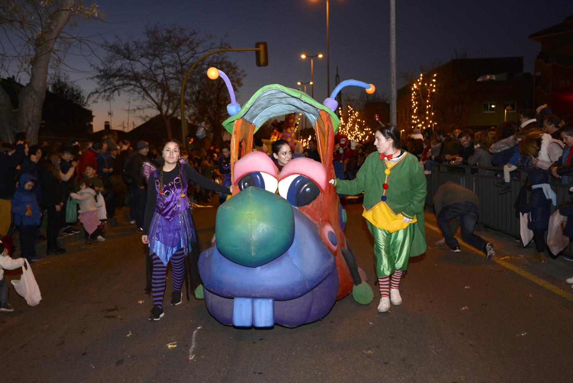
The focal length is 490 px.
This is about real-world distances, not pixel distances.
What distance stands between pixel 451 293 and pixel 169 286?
352 centimetres

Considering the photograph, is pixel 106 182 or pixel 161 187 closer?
pixel 161 187

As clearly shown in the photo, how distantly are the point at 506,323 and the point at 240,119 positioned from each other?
3443 mm

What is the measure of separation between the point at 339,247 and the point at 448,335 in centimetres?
131

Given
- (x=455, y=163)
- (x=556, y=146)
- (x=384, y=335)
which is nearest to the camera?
(x=384, y=335)

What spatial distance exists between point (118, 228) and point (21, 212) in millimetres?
3814

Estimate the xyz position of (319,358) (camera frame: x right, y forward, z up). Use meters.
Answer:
(0.28, 4.09, -1.39)

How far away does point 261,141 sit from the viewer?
1087 centimetres

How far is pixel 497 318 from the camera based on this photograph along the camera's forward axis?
4863 mm

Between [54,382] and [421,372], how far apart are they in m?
2.84

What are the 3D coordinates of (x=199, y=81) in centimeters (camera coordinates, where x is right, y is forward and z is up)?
(-590, 3338, 750)

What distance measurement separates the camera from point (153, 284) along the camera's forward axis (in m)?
5.16

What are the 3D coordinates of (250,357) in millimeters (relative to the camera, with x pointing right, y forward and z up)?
(-310, 4168, -1411)

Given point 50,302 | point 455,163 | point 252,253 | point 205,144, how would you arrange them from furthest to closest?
point 205,144 > point 455,163 > point 50,302 > point 252,253

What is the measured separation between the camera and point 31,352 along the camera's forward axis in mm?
4398

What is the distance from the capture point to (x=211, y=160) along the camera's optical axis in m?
20.6

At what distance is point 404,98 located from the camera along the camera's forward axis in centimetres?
6425

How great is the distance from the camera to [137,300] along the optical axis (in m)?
5.83

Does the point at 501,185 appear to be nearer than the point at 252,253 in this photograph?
No

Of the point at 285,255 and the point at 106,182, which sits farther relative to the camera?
the point at 106,182

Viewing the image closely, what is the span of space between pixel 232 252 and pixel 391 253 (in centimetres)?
210

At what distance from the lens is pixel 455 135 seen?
11.9 meters

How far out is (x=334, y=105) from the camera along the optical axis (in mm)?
5516
